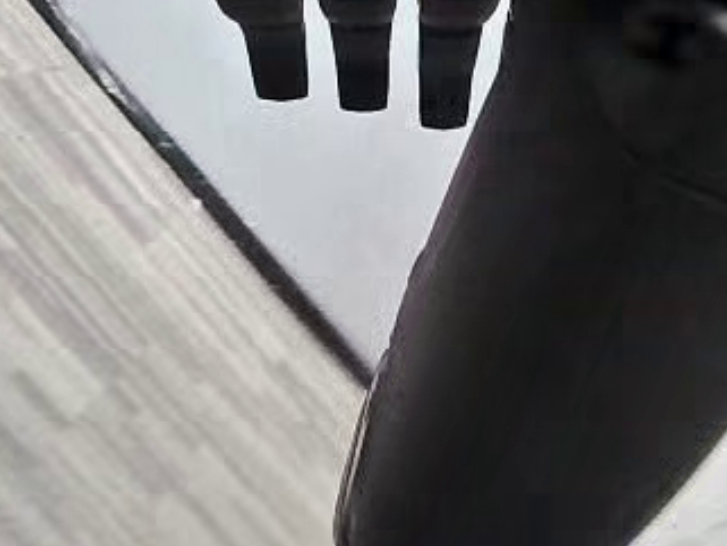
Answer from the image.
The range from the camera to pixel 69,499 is ninety centimetres.
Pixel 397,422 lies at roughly nine centimetres from the camera.
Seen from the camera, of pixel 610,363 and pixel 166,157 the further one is pixel 166,157.
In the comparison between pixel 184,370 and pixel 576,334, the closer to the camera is pixel 576,334.
